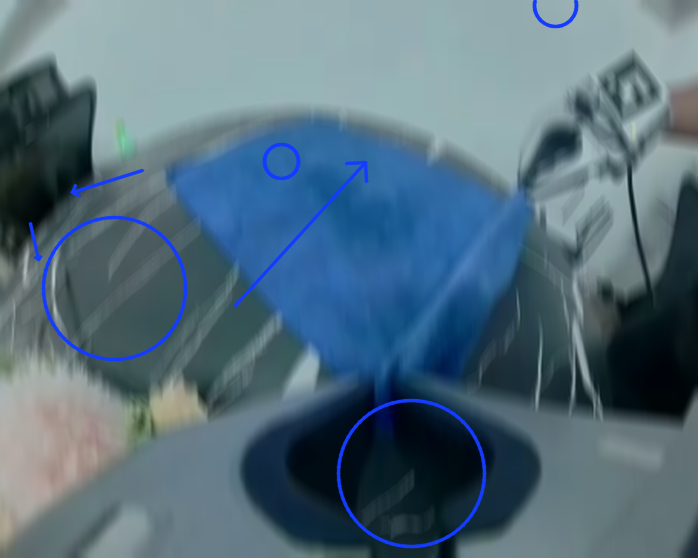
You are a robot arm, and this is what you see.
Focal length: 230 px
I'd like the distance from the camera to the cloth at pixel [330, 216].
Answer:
Estimated at 228 millimeters.
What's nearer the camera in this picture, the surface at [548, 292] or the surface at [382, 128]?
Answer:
The nearer one is the surface at [548, 292].
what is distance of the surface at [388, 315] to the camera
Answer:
Its depth is about 168 millimeters.
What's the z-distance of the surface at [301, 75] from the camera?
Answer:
It's roughly 587 millimeters from the lens.
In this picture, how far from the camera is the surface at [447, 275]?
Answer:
The surface at [447, 275] sits about 189 millimeters away.
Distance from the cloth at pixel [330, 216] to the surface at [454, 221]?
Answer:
Straight line: 134 millimeters.
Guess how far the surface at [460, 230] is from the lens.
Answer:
Approximately 223 millimeters.
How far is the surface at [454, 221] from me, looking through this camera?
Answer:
231 millimeters.
